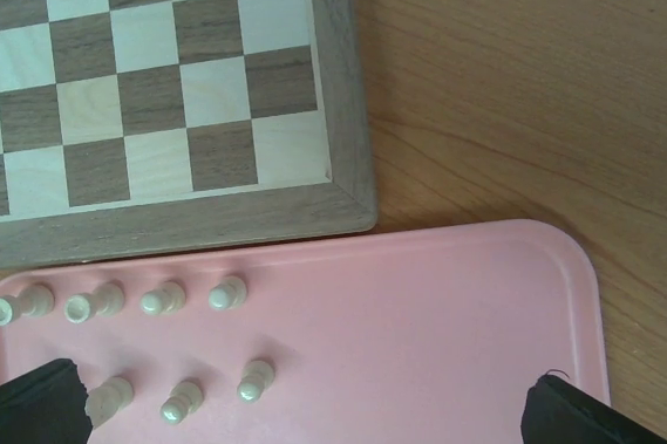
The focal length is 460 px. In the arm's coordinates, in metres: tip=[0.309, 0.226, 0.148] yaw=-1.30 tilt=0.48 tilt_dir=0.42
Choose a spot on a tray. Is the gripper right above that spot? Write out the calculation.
Tray: at (431, 339)
Where the gripper would land: (331, 307)
Offset right in the picture ≈ 0.049 m
Offset up in the picture ≈ -0.015 m
Picture right, in the arm's axes = (cos(yaw), sin(yaw)) = (cos(-1.30), sin(-1.30)) = (0.267, -0.964)
Picture up, in the arm's axes = (-sin(yaw), cos(yaw)) = (0.964, 0.267)
Move = offset right × picture right + offset up × picture up = 0.049 × (0.267, -0.964) + (-0.015) × (0.964, 0.267) = (-0.001, -0.051) m
New position = tip + move = (0.309, 0.226) + (-0.001, -0.051) = (0.308, 0.175) m
Length of the move = √((-0.001)² + (-0.051)²) = 0.051 m
Lined up (within 0.02 m)? 0.051 ≥ 0.02, so no
